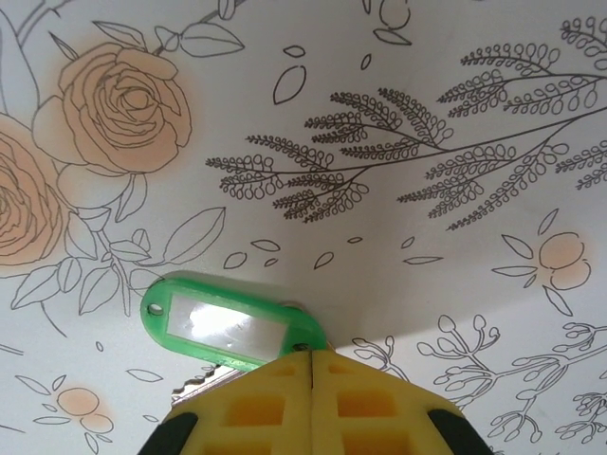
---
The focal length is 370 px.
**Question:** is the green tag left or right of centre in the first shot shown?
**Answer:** left

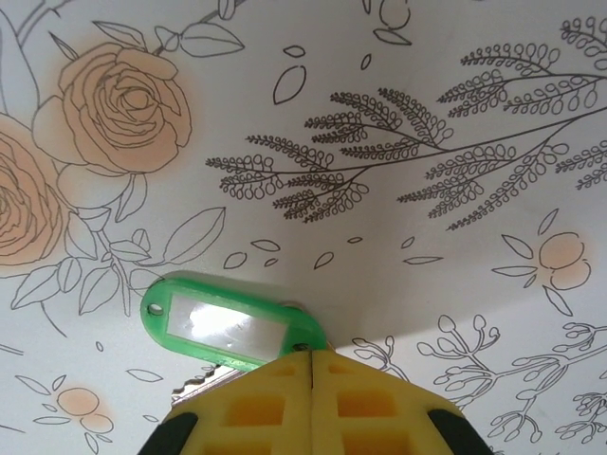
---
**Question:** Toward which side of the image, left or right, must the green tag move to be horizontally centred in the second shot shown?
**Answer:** right

